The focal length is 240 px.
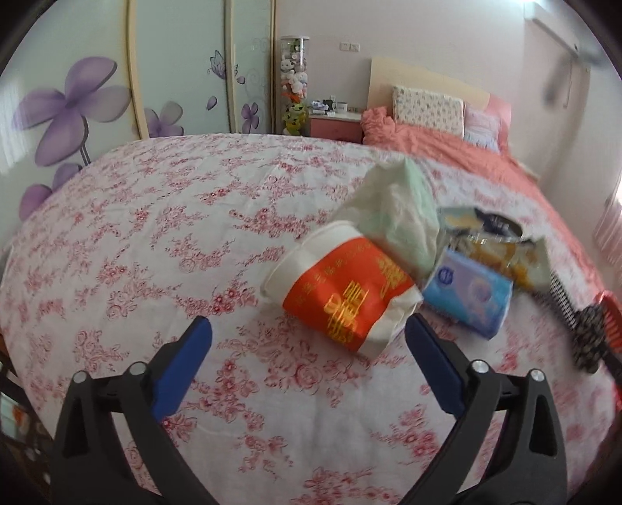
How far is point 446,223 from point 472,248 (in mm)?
38

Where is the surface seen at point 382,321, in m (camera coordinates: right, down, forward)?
(0.042, 0.040, 0.132)

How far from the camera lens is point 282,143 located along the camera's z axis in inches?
16.33

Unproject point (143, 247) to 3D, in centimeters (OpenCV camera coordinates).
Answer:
(-17.5, -0.7, 20.6)

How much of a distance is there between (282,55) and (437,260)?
7.008 ft

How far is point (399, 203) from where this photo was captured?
18.5 centimetres

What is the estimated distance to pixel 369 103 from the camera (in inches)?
68.22

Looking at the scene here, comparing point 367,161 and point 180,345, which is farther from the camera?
point 367,161

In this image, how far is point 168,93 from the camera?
29.35 inches

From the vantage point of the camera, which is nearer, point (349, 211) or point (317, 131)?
point (349, 211)

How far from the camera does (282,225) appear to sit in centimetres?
23.8

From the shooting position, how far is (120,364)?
12.0 centimetres

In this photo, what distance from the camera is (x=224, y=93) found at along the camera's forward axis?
1173 millimetres

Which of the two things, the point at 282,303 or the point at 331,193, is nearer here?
the point at 282,303

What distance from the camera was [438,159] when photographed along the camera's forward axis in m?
1.14

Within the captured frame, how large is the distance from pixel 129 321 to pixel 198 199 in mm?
172

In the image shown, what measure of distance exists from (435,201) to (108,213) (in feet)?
1.53
